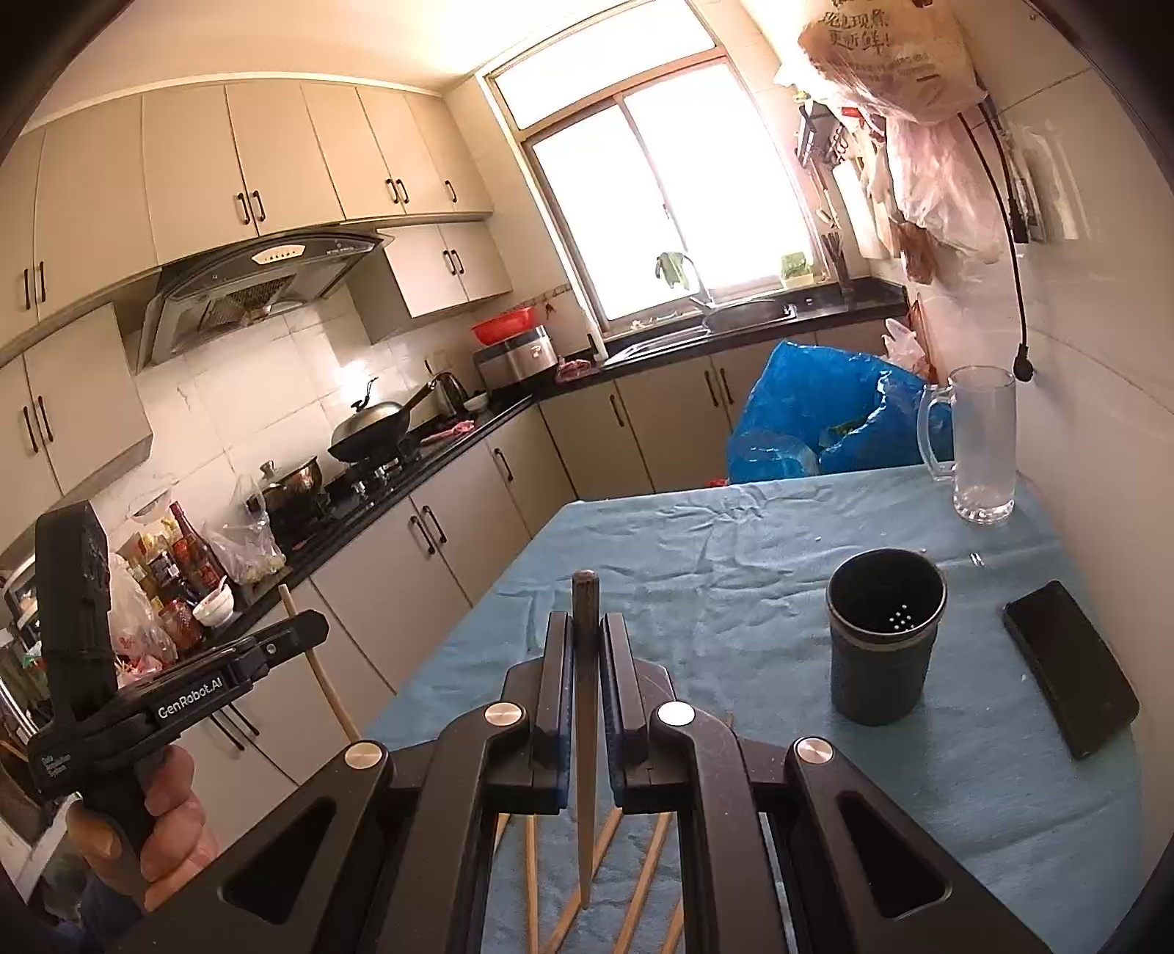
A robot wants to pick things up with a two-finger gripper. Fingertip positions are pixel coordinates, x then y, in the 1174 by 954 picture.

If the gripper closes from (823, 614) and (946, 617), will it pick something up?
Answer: Yes

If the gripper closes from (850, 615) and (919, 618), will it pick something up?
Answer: No

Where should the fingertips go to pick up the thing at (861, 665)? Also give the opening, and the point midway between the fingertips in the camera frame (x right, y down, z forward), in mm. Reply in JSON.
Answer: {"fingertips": [[822, 619], [947, 623]], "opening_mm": 90, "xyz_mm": [198, 74, 235]}

